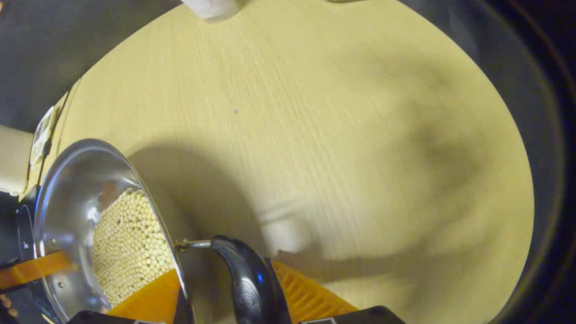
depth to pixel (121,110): 24.5 cm.
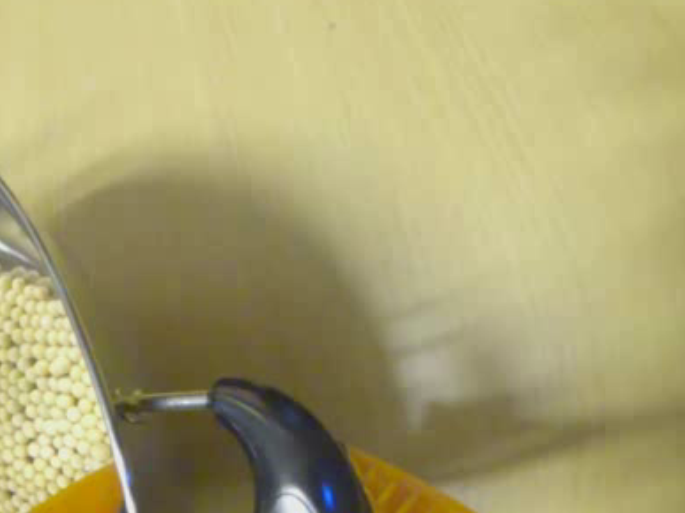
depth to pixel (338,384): 22.7 cm.
